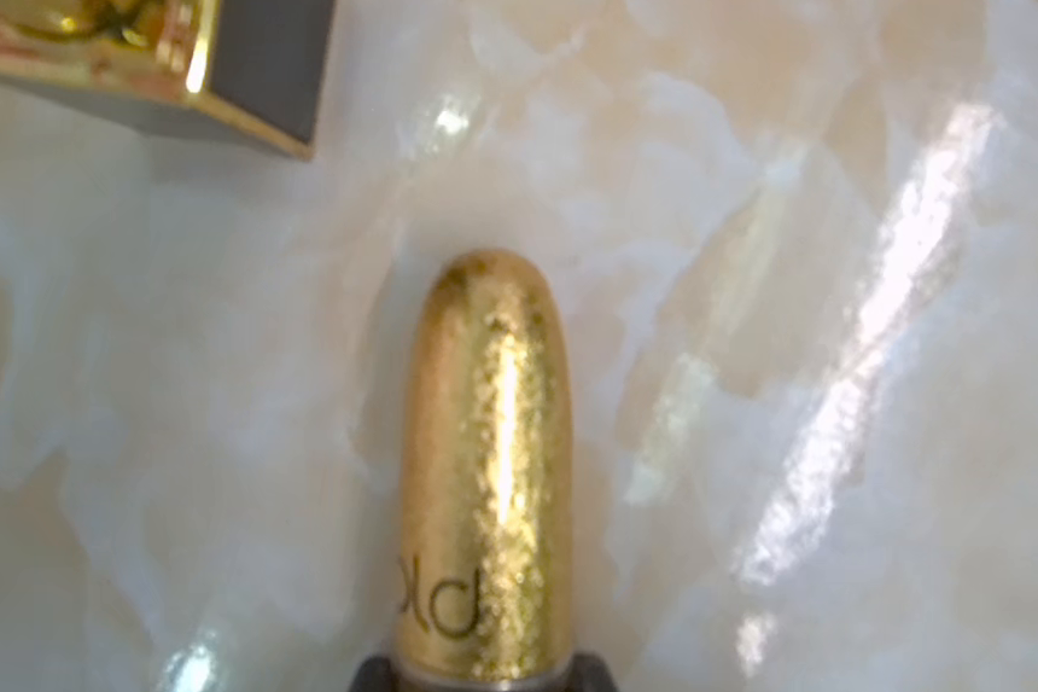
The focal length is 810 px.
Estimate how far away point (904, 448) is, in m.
0.10
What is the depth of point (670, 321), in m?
0.10
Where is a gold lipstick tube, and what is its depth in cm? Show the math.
Pixel: (485, 449)
Edge pixels: (397, 620), (571, 620)
Size in pixels = 571 - 397 = 174 px
Real size ~ 1.8 cm
Depth = focal length * real size / size in pixels = 810 * 1.8 / 174 = 8.4 cm
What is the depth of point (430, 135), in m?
0.10
